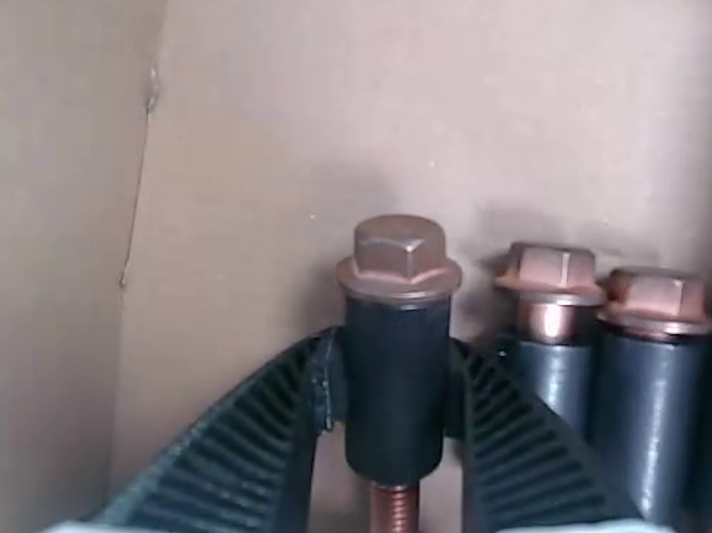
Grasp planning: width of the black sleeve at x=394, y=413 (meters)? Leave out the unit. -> 0.02
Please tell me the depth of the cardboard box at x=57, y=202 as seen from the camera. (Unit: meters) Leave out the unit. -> 0.13
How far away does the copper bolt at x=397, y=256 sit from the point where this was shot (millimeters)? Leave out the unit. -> 113
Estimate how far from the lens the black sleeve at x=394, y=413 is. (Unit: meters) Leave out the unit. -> 0.12
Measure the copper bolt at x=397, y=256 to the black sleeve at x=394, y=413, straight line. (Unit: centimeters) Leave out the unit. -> 3
